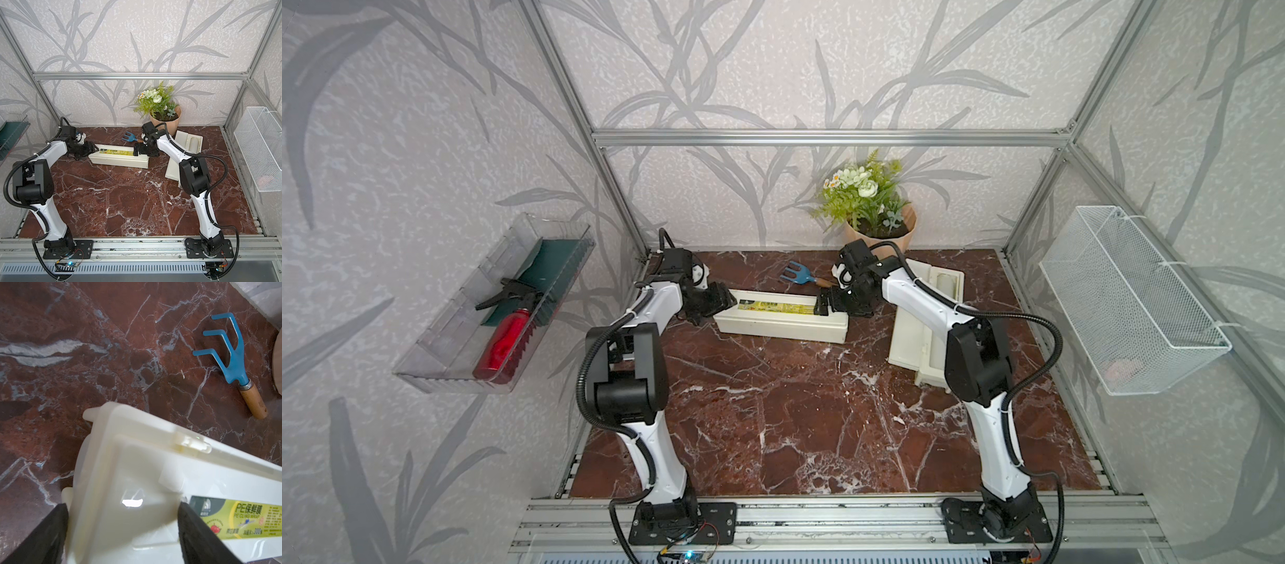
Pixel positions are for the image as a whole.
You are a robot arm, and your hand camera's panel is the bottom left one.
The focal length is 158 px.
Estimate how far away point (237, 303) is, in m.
0.263
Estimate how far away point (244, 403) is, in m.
0.291
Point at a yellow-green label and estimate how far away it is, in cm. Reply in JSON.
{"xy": [246, 518], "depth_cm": 13.4}
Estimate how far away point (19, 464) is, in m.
0.136
